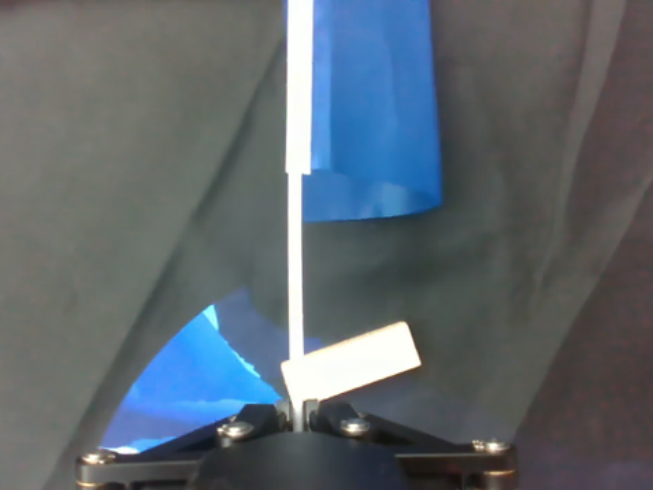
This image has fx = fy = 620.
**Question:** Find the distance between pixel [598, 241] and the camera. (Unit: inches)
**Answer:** 14.4in

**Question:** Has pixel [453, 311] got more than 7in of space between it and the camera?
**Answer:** yes

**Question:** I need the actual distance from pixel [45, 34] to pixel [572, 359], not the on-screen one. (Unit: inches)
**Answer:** 14.0in

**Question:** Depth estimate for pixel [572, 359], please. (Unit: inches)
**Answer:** 14.3in

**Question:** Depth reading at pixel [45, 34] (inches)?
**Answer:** 13.9in

